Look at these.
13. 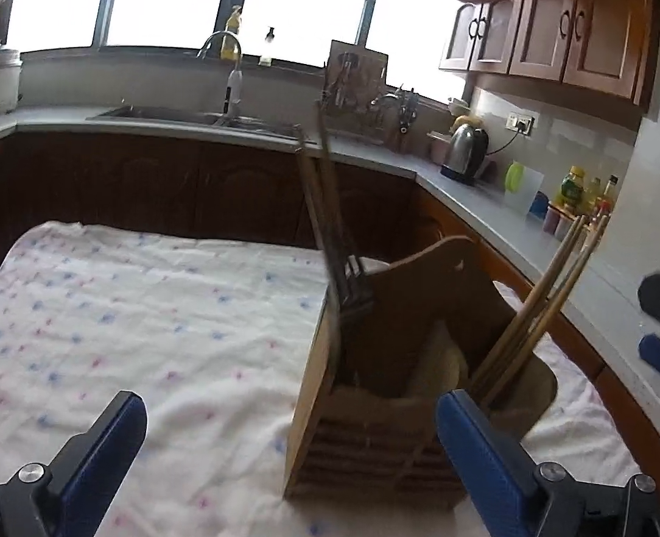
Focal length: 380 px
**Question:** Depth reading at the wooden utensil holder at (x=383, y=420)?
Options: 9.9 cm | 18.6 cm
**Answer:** 18.6 cm

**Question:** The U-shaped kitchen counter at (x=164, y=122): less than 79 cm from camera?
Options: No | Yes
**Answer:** No

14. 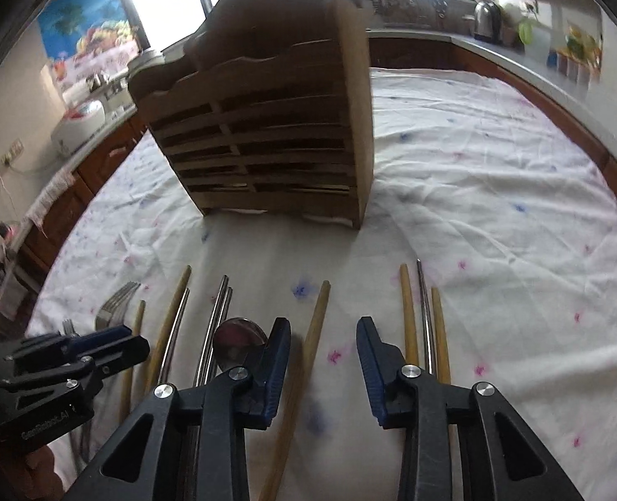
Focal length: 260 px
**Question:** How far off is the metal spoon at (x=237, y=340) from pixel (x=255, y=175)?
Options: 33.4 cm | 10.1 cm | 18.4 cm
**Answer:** 10.1 cm

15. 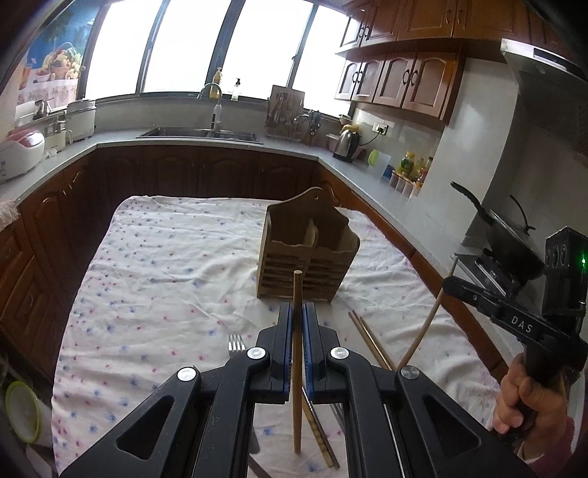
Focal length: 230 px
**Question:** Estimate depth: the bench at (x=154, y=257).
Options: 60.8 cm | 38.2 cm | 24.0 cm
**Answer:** 38.2 cm

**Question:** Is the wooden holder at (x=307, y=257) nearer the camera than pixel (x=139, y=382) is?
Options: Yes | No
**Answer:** No

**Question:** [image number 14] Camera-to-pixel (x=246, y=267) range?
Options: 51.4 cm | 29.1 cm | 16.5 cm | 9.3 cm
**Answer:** 16.5 cm

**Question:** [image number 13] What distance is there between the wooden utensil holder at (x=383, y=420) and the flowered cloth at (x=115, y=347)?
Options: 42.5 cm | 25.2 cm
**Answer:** 25.2 cm

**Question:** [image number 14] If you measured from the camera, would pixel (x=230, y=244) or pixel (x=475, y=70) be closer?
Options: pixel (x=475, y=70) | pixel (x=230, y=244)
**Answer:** pixel (x=230, y=244)

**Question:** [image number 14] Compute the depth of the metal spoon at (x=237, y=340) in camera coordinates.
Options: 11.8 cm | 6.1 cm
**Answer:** 11.8 cm

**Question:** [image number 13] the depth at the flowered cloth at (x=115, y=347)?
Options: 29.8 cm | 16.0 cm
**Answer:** 29.8 cm

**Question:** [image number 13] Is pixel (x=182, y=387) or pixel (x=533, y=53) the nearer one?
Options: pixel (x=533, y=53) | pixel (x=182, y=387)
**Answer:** pixel (x=182, y=387)

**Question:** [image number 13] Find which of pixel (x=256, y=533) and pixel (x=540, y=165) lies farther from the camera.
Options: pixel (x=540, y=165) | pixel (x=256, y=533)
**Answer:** pixel (x=540, y=165)

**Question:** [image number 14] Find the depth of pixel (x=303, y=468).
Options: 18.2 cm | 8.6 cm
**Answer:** 8.6 cm

